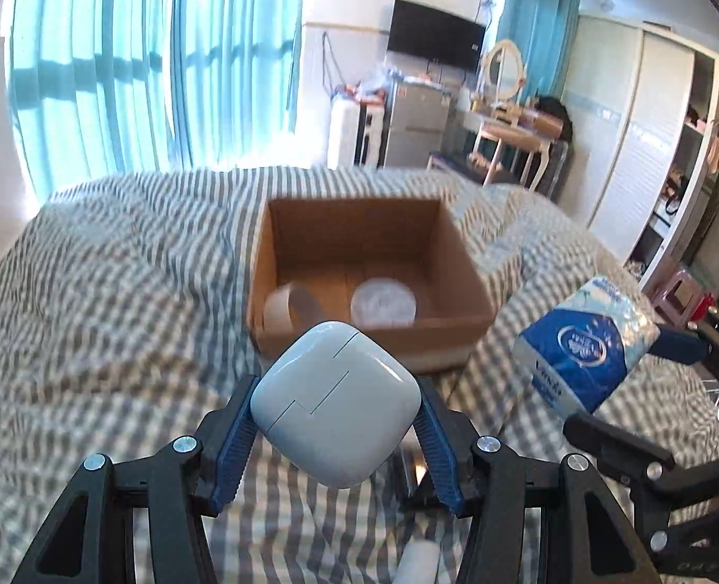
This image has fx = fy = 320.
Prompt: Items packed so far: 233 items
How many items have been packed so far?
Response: 233 items

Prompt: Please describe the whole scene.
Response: Black gripper jaws hold a pale, rounded-square object in front of an open cardboard box, and another gripper on the right holds a blue and white packet. The box sits on a checked cover and has a couple of pale items inside. Behind it are turquoise curtains, a wall-mounted TV, a dressing table with a mirror and a white sliding-door wardrobe.

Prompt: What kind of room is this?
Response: A bedroom

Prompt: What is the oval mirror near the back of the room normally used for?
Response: It is normally used for looking at your reflection, such as when doing hair or makeup.

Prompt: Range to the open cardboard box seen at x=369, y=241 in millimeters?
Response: 424 mm

